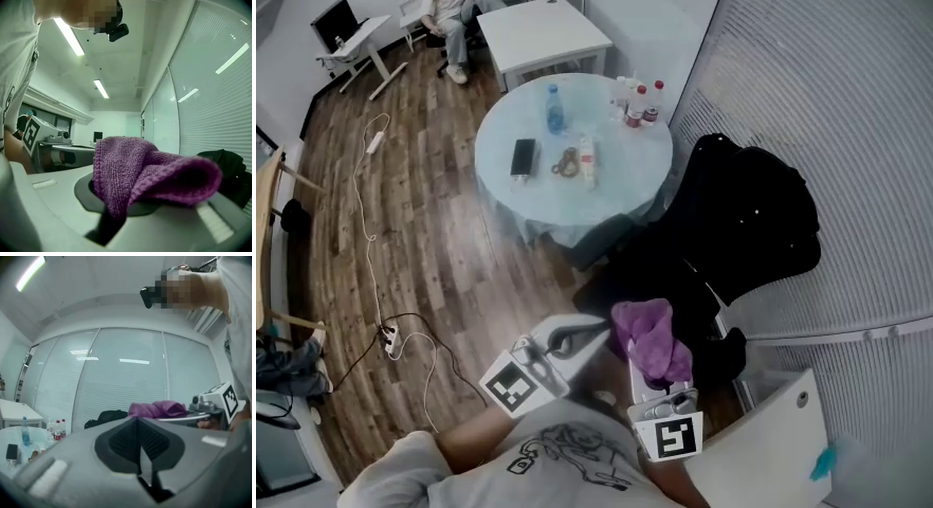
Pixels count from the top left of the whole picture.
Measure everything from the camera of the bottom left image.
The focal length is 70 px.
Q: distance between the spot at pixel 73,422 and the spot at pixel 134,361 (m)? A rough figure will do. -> 1.12 m
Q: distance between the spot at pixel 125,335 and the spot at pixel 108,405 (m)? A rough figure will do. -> 1.07 m
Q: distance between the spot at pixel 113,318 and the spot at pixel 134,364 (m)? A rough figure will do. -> 1.19 m
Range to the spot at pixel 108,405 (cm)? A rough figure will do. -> 81 cm
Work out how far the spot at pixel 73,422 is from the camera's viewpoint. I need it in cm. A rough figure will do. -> 79 cm
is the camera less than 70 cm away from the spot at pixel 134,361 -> no
